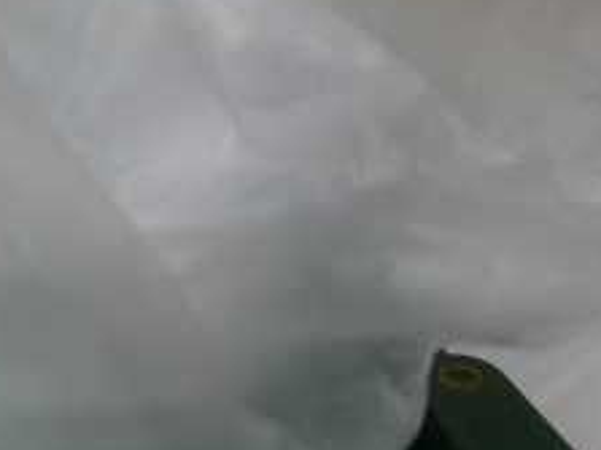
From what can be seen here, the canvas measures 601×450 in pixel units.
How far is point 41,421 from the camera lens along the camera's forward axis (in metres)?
0.155

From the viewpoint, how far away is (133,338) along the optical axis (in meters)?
0.161

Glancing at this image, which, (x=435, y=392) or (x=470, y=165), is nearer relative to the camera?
(x=435, y=392)

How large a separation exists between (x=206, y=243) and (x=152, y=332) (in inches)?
1.18

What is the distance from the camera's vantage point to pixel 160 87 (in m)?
0.184

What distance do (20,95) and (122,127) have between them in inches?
1.29

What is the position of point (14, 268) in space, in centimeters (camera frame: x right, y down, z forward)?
(-8.2, 1.2, 16.3)

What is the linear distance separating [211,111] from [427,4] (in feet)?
0.279

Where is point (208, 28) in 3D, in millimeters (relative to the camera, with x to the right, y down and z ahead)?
(-29, -62, 186)

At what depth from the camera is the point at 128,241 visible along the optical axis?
0.169m

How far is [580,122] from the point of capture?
0.203 meters

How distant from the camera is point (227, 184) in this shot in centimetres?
17.7

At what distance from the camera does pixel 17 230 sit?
0.543 ft

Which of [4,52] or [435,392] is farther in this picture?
[4,52]

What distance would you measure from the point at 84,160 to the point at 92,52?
35mm

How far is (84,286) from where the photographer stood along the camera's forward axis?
0.539 feet

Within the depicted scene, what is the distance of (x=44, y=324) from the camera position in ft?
0.530

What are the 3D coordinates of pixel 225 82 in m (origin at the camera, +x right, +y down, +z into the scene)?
(-0.024, -0.045, 0.186)

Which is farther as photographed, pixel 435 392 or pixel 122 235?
pixel 122 235

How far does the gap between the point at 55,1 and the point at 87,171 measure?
56 mm

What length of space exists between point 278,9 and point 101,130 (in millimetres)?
68
